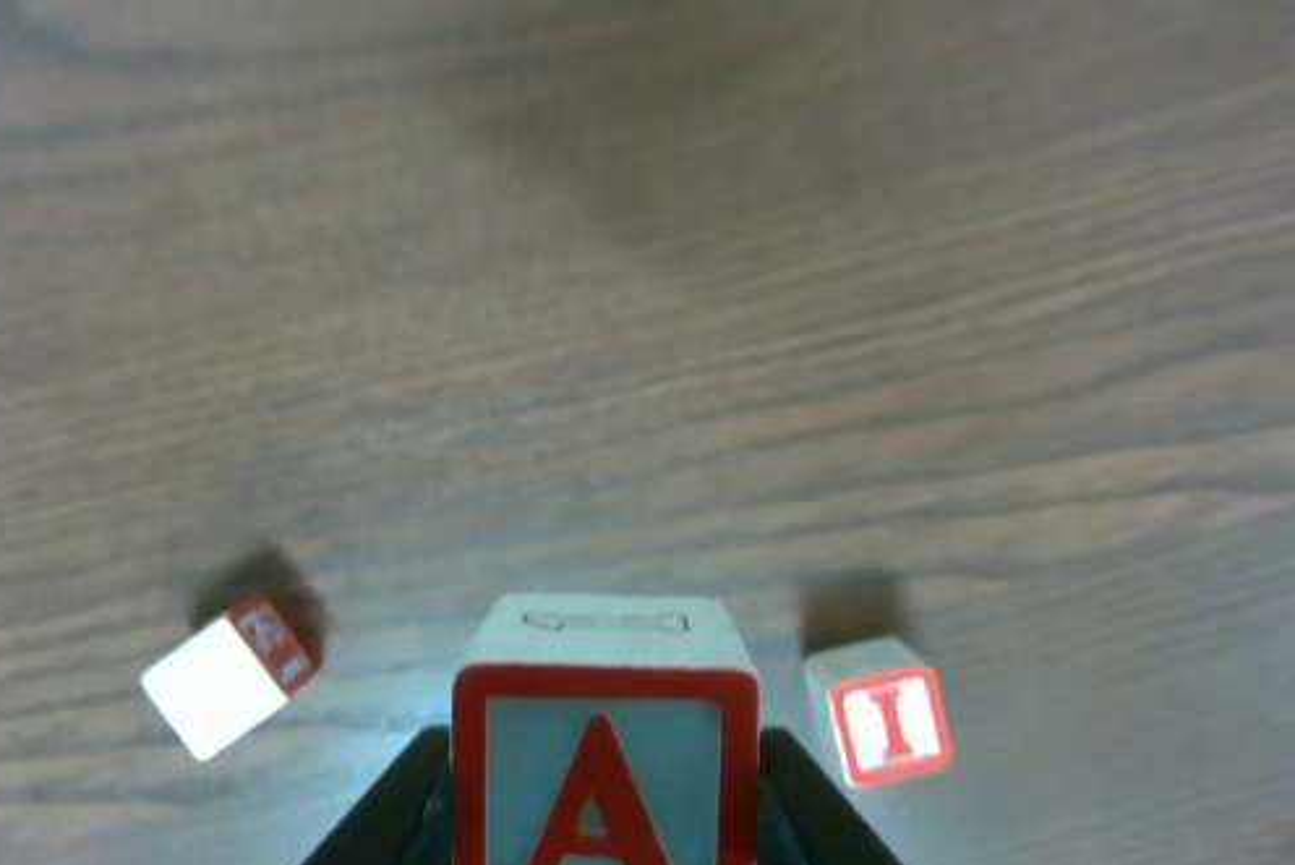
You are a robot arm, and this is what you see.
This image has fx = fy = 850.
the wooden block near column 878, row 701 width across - 3.4 cm
